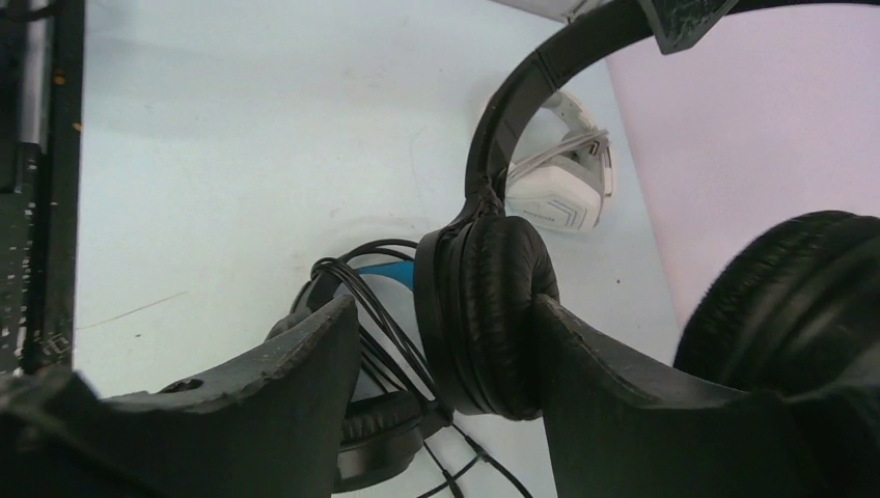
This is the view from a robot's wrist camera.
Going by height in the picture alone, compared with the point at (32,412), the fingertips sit higher.
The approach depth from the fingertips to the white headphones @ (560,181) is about 28.6 cm.
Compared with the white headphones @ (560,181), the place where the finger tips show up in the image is lower.
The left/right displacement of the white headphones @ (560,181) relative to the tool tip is 12.8 cm to the right.
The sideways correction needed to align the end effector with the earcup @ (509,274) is 2.0 cm to the right.
